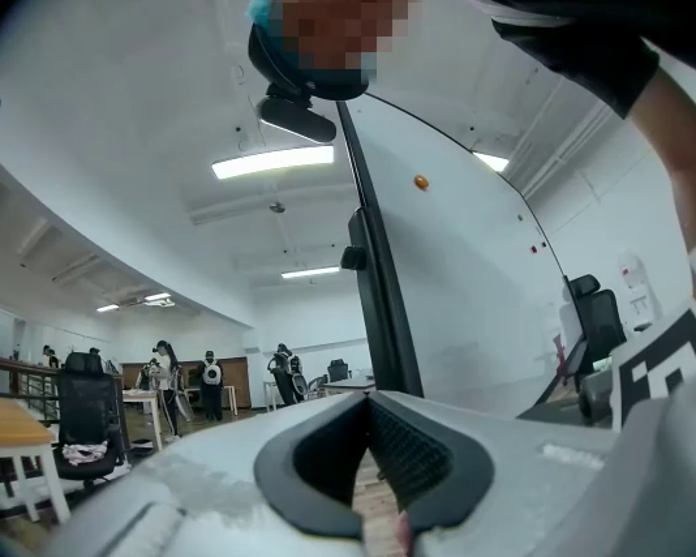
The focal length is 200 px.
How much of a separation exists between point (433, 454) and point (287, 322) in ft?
19.06

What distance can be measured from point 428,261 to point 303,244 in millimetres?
4464

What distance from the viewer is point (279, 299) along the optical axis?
5.66 meters

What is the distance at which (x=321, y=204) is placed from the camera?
10.843 feet

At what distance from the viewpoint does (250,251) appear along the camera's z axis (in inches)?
170.11

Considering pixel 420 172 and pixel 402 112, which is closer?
pixel 420 172

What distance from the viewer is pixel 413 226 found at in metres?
0.27

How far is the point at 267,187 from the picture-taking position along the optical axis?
116.68 inches

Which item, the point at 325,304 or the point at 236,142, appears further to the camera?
the point at 325,304

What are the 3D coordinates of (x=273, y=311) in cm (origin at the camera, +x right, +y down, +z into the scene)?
(-218.6, 93.3, 553.1)

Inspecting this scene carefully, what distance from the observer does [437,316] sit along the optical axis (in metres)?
0.22

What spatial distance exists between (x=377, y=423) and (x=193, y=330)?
7.10m

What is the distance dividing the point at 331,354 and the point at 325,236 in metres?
3.25

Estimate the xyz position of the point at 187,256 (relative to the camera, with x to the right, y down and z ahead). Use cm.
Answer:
(-270.3, -39.8, 283.7)

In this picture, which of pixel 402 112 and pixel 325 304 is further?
pixel 325 304

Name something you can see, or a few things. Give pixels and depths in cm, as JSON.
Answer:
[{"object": "board", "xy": [498, 294], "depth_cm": 30.8}]

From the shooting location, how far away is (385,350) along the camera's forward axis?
0.573 ft

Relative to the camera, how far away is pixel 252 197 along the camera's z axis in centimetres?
293.5
